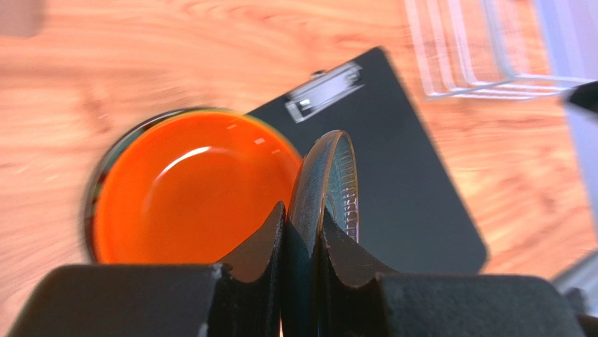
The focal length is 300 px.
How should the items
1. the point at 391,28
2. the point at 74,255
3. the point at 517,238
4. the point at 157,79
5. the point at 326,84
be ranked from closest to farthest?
the point at 74,255 < the point at 157,79 < the point at 326,84 < the point at 391,28 < the point at 517,238

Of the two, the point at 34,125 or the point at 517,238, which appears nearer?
the point at 34,125

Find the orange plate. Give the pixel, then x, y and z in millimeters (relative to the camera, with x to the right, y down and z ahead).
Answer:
[185,200], at (-86, 21, 220)

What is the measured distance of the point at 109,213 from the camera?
0.600ft

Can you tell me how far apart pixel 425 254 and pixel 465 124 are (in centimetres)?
20.2

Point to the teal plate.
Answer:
[328,184]

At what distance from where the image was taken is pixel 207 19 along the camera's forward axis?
0.261 m

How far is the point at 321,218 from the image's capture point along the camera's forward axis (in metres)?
0.110

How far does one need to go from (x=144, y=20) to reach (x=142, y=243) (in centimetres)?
17.0

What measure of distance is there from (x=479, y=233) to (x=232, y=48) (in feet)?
1.224

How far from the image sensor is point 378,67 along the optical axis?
1.160 ft

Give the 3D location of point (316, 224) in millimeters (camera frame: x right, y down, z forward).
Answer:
(5, 19, 106)

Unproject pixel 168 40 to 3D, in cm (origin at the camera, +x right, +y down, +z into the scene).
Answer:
(-10.8, -10.5, 24.2)

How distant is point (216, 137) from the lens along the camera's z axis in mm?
231

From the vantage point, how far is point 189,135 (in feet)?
0.717

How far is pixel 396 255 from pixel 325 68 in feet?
0.691

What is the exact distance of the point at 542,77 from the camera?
1.864 ft

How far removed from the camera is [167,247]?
0.210m

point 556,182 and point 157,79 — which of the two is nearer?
point 157,79
